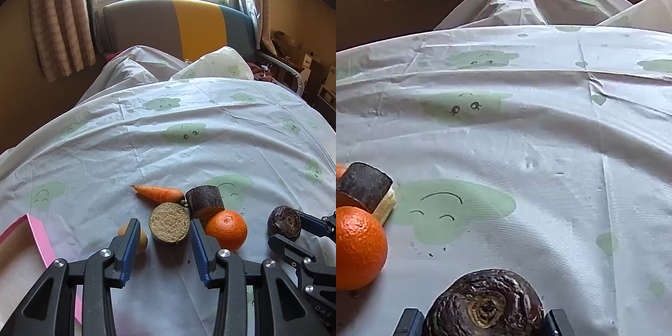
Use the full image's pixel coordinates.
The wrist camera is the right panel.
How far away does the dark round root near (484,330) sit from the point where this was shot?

101 millimeters

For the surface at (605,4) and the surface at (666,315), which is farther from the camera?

the surface at (605,4)

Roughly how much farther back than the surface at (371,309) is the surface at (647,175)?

46 millimeters

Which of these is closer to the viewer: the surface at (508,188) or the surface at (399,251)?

the surface at (399,251)

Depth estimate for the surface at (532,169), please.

192 millimeters

